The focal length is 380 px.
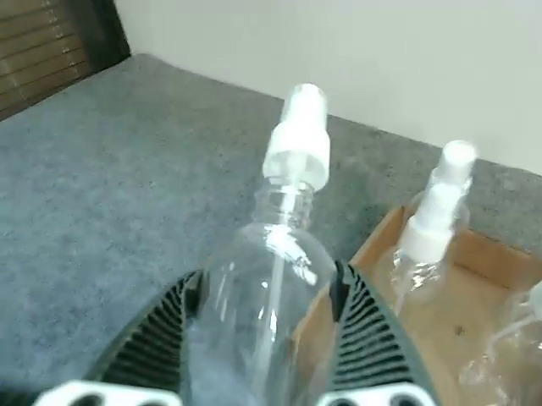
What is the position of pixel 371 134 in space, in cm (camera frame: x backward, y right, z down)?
(-45.6, 10.8, -8.2)

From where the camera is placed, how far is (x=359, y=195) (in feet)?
1.271

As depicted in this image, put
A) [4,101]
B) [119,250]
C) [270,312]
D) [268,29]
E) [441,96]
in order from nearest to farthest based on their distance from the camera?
[270,312] < [119,250] < [441,96] < [268,29] < [4,101]

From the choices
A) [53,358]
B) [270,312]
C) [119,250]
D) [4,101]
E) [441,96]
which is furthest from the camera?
[4,101]

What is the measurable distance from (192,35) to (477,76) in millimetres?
390

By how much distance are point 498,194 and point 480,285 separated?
111 millimetres

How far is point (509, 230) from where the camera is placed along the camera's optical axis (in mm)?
342

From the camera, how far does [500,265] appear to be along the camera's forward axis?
0.962ft

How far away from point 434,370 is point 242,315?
0.691 ft

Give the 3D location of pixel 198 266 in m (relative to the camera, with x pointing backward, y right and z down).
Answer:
(-0.341, -0.074, 0.057)

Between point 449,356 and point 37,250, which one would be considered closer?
point 449,356

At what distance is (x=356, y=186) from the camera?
398mm

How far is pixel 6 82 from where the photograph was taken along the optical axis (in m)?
0.552

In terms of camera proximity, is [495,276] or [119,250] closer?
[495,276]

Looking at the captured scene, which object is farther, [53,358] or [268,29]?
[268,29]

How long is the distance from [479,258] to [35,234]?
0.412m

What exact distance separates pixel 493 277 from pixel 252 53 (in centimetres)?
39.2

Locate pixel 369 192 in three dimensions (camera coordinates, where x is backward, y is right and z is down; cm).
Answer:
(-39.0, 9.1, -1.1)

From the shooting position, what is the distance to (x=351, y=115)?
1.562 feet

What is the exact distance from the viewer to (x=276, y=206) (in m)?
0.124

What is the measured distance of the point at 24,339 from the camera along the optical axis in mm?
305

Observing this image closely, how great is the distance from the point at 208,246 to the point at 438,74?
28.3cm

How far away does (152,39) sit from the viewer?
2.032 ft
